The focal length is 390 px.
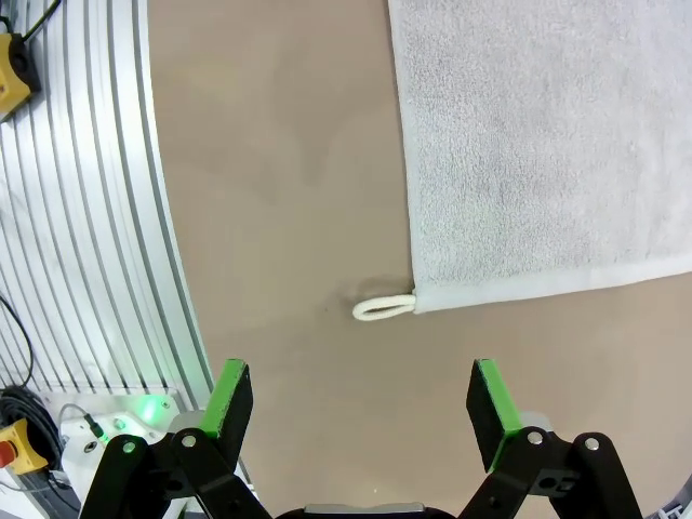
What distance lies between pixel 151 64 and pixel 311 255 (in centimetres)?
14.7

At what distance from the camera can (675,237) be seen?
0.225 meters

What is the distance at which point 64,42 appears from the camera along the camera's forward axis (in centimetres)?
27.9

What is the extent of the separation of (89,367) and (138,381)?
7.5cm

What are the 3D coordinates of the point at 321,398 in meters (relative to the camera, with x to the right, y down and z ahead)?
(-0.018, 0.089, 0.259)

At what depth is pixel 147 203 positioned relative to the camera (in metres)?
0.345

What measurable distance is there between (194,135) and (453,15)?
0.519ft

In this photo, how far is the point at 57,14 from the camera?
0.869 feet

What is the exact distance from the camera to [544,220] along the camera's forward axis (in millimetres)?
219

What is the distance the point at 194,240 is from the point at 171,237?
0.164 metres

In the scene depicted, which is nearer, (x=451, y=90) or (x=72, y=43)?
(x=451, y=90)

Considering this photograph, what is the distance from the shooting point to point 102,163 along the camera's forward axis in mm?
330

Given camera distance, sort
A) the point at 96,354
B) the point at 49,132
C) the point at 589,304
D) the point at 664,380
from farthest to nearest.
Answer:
the point at 96,354 → the point at 49,132 → the point at 664,380 → the point at 589,304

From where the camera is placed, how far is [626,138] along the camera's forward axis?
0.201m

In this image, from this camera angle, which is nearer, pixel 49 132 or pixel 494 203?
pixel 494 203

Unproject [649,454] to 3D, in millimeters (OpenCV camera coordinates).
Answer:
(349, 216, 318)

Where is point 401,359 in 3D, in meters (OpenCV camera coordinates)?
(0.035, 0.059, 0.250)

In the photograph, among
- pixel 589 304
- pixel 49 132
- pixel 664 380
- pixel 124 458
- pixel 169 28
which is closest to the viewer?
pixel 124 458

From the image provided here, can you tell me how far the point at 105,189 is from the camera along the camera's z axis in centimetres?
33.9

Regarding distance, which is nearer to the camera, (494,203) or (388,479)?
(494,203)

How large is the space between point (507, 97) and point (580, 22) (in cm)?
7.8

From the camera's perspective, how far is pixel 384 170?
0.208 meters

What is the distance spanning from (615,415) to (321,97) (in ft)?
1.177
